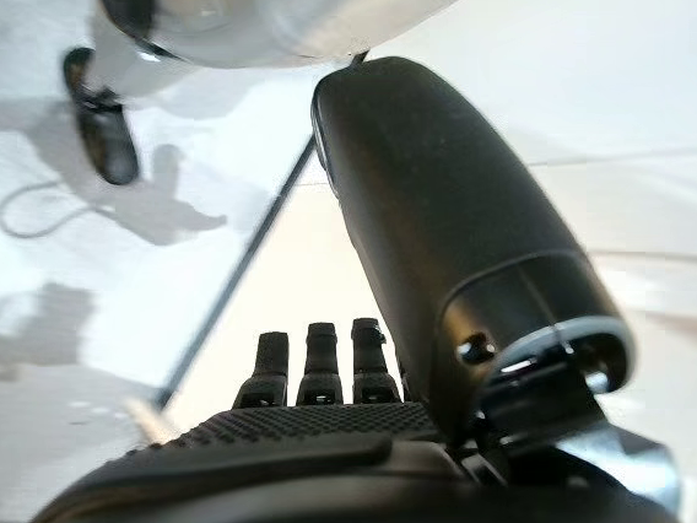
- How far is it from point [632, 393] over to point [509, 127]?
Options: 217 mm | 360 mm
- 360 mm
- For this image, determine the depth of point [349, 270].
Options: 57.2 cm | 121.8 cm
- 57.2 cm
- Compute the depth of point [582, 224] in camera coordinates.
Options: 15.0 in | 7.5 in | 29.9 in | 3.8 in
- 15.0 in
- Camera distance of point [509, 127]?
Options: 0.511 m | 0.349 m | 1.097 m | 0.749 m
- 0.511 m
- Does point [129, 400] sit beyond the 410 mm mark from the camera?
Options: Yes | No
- Yes
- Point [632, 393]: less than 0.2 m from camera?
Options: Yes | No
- No
